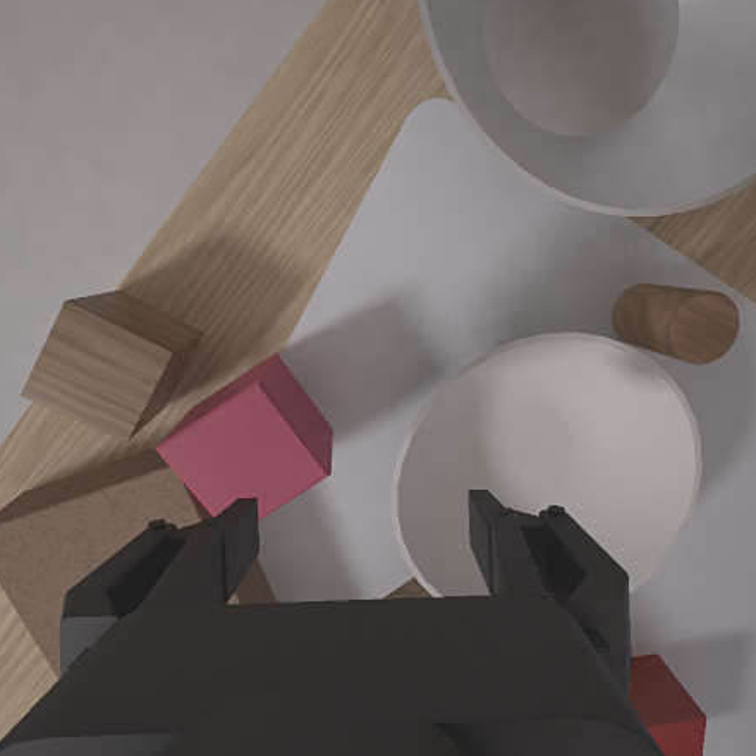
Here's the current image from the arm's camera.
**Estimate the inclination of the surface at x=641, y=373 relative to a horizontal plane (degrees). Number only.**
65

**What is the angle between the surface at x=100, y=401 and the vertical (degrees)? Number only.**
90

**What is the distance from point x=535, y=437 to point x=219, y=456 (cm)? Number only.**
16.0

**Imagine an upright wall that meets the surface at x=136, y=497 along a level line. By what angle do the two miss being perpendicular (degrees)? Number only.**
0

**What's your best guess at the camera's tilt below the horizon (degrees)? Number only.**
73

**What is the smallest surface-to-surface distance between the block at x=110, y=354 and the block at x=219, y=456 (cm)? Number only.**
1.1

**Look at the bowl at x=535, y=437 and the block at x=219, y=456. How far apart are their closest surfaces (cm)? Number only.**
2.7

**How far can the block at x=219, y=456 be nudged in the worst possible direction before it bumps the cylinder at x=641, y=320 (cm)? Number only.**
15.7

